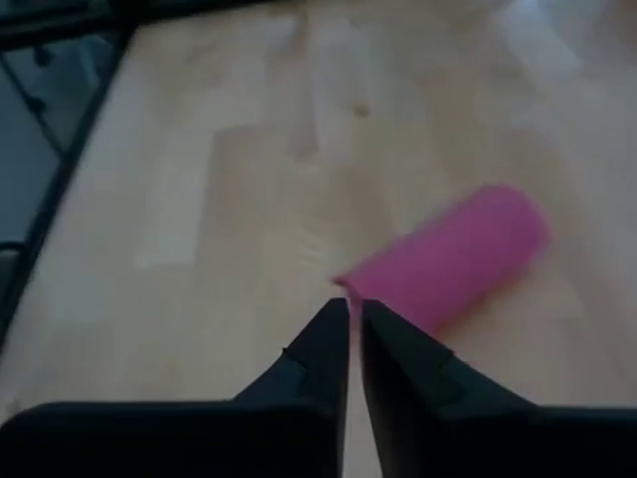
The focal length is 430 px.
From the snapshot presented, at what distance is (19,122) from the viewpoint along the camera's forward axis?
0.43 metres

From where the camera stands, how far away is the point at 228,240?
0.29m

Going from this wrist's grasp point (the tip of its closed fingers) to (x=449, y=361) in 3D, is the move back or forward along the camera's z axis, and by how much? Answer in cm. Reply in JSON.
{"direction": "back", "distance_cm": 3.8}

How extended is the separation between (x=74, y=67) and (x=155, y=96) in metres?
0.15

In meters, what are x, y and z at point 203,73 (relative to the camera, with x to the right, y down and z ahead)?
(-0.115, -0.165, 0.428)

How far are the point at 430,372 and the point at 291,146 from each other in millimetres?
288

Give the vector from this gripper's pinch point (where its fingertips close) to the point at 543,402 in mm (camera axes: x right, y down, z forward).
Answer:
(94, 56, 87)

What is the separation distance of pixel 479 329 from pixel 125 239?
0.24m

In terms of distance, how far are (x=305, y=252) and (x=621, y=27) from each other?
1.117ft

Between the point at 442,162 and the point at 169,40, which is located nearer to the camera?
the point at 442,162

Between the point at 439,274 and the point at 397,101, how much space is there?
7.32 inches

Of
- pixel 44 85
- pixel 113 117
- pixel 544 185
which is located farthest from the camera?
pixel 44 85

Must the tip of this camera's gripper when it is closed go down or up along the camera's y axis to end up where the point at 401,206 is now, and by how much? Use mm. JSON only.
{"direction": "up", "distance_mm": 40}

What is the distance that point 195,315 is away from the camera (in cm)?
25.5

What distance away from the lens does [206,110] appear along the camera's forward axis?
0.39 metres

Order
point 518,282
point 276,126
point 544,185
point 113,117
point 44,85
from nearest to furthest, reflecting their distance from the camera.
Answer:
point 518,282, point 544,185, point 276,126, point 113,117, point 44,85

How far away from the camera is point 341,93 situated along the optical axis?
1.216 ft

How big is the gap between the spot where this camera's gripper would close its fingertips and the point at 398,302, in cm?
10.8

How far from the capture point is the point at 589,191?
0.27 metres

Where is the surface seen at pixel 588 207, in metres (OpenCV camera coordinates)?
(0.162, -0.019, 0.259)

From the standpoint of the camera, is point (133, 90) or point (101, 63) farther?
point (101, 63)

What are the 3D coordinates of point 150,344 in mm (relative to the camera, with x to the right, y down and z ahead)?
(-98, 61, 248)

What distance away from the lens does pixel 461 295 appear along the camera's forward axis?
222 mm

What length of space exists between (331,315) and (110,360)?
7.99 inches

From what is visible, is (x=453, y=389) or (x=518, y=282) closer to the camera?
(x=453, y=389)

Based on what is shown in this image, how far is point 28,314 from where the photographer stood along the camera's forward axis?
0.904 ft

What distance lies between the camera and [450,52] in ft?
1.26
